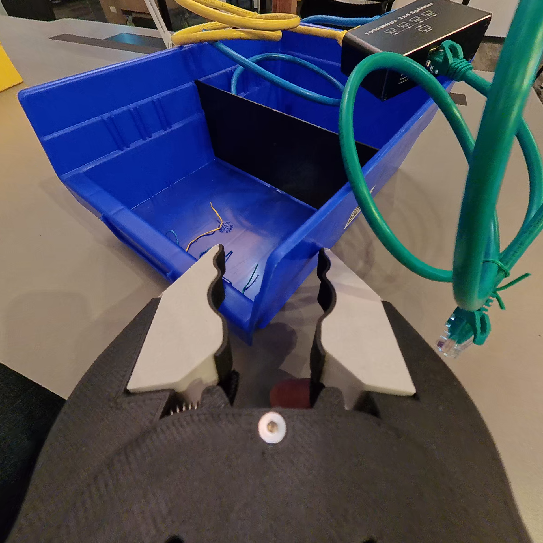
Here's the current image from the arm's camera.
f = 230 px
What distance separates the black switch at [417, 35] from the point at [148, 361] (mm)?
Roughly 265 millimeters.
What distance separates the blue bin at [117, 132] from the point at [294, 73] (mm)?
Roughly 221 millimeters.
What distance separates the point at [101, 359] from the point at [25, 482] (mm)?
Roughly 220 millimeters.
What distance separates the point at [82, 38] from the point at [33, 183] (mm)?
Roughly 620 millimeters.
